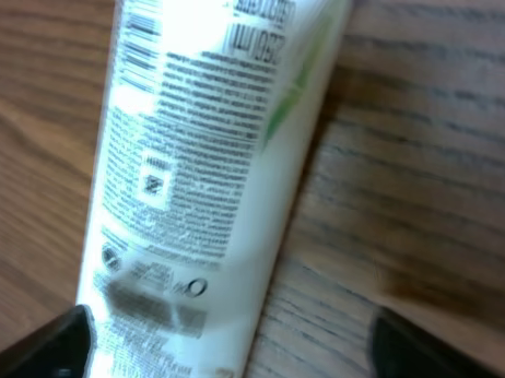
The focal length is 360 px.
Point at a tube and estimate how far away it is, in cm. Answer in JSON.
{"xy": [222, 63], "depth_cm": 6.9}
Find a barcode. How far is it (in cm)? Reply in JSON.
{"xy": [141, 37], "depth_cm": 7.2}
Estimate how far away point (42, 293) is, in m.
0.16
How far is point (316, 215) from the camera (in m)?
0.11
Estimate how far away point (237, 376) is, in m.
0.12
